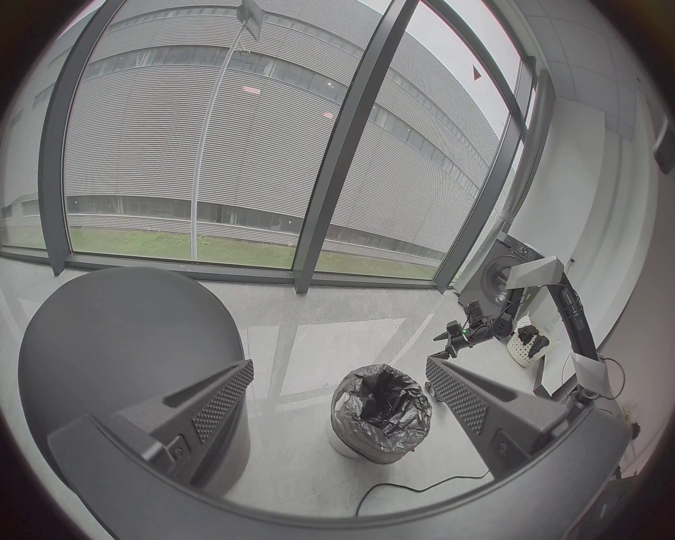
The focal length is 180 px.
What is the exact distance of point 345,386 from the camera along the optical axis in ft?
1.240

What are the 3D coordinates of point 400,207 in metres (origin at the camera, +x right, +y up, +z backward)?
(0.413, 0.408, -1.101)

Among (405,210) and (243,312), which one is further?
(405,210)

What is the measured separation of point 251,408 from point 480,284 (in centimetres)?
190.8

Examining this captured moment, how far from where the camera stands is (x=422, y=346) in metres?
0.934

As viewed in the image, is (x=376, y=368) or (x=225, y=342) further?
(x=376, y=368)

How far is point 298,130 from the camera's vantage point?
66.9 cm

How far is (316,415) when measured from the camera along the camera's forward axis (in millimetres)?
490

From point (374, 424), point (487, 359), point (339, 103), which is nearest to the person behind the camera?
point (374, 424)

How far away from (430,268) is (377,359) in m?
1.190

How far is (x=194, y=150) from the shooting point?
0.546 m

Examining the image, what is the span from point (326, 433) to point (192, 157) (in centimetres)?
113.5

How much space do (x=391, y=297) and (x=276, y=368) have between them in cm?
93.8

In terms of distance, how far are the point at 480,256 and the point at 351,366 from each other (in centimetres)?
171.2

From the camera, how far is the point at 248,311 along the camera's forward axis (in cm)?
76.2

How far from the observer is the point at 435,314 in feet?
4.223

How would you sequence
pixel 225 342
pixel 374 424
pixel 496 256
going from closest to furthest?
pixel 225 342 < pixel 374 424 < pixel 496 256

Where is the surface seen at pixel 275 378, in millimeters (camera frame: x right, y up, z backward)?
(-212, -370, -554)

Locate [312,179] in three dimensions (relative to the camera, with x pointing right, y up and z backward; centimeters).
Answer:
(-11.7, 44.4, -82.4)

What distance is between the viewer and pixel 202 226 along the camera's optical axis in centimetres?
73.7

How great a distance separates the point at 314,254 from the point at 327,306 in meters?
0.293

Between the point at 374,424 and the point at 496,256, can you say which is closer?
the point at 374,424

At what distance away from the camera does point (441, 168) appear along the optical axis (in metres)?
1.034
